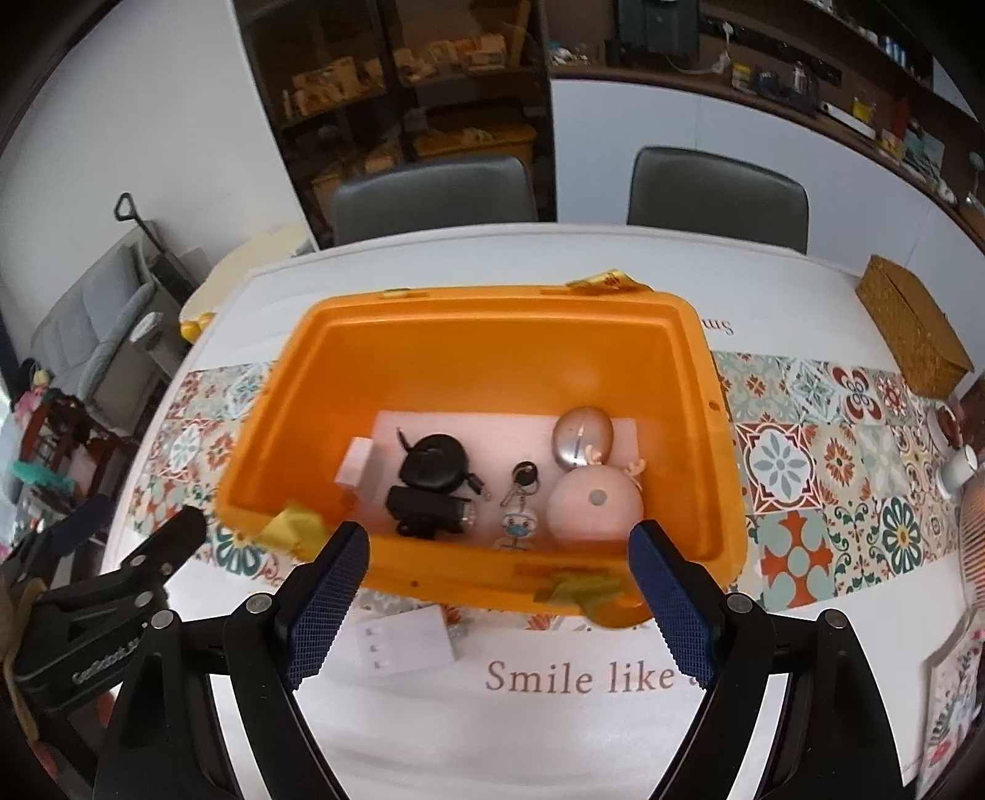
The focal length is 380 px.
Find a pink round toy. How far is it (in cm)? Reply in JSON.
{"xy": [596, 504], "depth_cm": 25.6}
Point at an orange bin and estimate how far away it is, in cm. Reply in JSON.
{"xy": [449, 351], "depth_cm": 29.4}
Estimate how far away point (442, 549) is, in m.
0.161
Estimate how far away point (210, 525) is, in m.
0.338
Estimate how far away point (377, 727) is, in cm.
22.3
